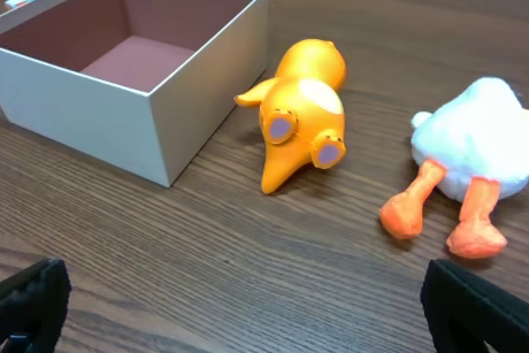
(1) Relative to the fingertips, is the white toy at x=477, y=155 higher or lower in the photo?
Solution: Higher
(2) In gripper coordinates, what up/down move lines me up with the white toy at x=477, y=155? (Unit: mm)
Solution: 36mm down
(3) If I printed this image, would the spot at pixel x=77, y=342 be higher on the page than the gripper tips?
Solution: No
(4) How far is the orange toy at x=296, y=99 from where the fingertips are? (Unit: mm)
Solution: 187mm
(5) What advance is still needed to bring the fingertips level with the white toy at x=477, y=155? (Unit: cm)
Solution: 14.6cm
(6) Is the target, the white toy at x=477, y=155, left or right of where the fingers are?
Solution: Right
